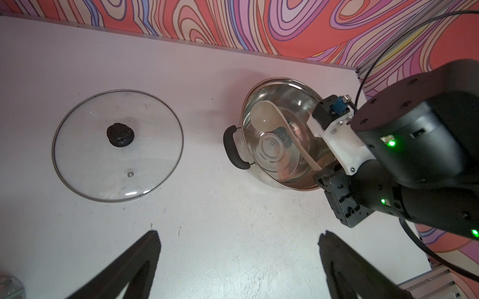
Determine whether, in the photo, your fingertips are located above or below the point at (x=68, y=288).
The fingertips appear above the point at (x=68, y=288) in the photo.
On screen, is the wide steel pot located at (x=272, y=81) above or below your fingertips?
The wide steel pot located at (x=272, y=81) appears above the fingertips in the image.
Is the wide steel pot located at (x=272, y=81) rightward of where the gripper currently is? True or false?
true
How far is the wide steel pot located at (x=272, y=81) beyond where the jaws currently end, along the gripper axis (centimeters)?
36.2 centimeters in the pointing direction.
